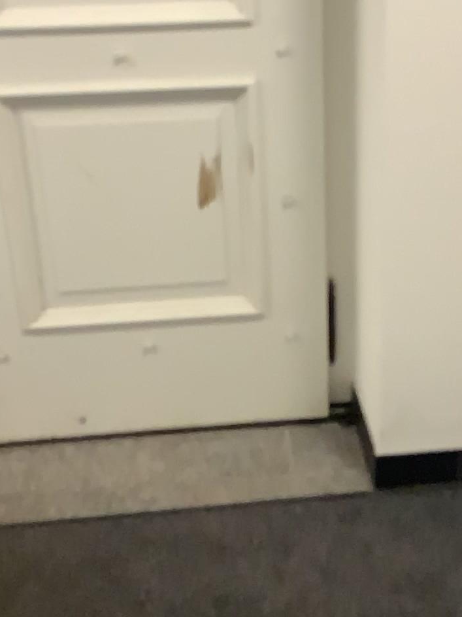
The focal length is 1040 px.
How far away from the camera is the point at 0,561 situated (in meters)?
2.24

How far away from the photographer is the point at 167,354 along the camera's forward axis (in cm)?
252

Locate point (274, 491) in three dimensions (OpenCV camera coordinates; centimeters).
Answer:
(10, 42, 240)

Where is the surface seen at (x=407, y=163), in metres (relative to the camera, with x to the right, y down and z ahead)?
(0.35, -0.29, 2.04)

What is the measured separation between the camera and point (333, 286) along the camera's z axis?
8.04ft

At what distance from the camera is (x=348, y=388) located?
2.55m

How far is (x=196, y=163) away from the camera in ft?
7.59

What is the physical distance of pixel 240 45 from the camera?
2.18 m

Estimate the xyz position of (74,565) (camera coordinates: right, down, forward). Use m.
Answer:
(-0.32, 0.53, 2.21)

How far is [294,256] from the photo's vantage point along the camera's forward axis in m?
2.41

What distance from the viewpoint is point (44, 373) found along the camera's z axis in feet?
8.29

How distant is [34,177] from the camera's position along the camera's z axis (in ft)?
7.59
